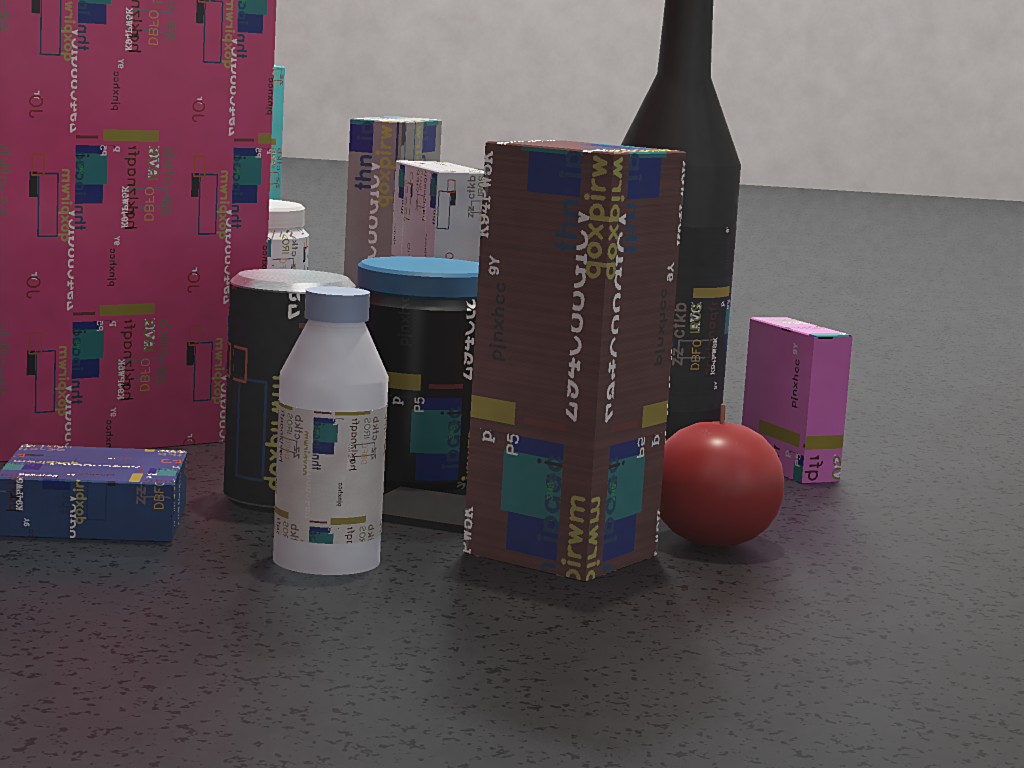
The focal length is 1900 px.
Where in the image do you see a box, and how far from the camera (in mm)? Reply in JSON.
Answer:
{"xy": [93, 493], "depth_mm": 918}

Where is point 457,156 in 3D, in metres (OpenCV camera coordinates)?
(-0.113, -0.470, 3.921)

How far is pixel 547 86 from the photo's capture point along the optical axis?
389.0 cm

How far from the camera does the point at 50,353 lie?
1079 mm

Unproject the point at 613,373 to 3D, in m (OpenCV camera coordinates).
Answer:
(0.048, -0.005, 0.891)

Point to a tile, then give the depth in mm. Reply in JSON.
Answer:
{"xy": [425, 509], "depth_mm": 1004}

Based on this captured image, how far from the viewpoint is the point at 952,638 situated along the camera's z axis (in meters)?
0.843

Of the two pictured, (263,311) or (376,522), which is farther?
(263,311)

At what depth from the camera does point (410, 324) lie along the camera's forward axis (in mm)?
1041

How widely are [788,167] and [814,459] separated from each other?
111.59 inches

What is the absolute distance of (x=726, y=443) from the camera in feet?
3.132

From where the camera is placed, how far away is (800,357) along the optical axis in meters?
1.134

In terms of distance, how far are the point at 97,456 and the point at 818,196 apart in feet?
9.380

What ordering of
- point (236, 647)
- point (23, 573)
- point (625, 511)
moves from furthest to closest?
1. point (625, 511)
2. point (23, 573)
3. point (236, 647)

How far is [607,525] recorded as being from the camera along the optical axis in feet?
2.976

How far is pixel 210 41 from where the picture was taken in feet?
3.630

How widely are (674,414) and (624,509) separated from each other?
8.56 inches

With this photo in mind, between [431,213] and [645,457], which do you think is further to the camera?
[431,213]

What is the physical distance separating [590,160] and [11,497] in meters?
0.322
